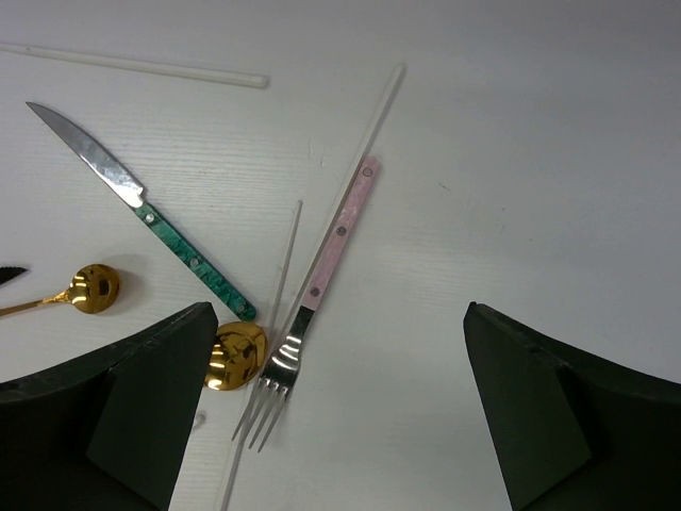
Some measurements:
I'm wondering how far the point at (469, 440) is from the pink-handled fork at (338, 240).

My estimate is 6.6 inches.

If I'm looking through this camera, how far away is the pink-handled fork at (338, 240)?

The camera is 11.7 inches from the pink-handled fork at (338, 240).

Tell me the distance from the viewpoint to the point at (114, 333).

Roughly 11.9 inches.

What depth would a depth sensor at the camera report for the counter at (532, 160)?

Estimated at 11.8 inches.

